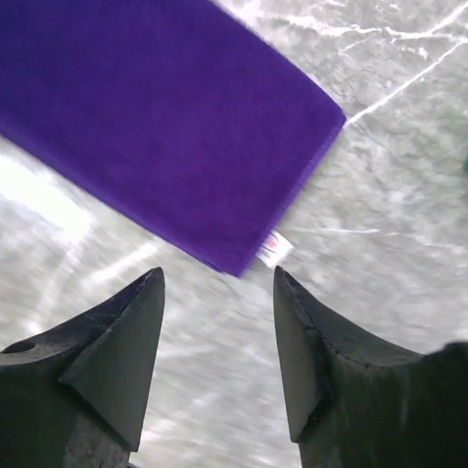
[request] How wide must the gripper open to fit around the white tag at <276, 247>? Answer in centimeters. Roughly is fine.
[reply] roughly 2 centimeters
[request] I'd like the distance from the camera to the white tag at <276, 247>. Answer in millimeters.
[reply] 290 millimeters from the camera.
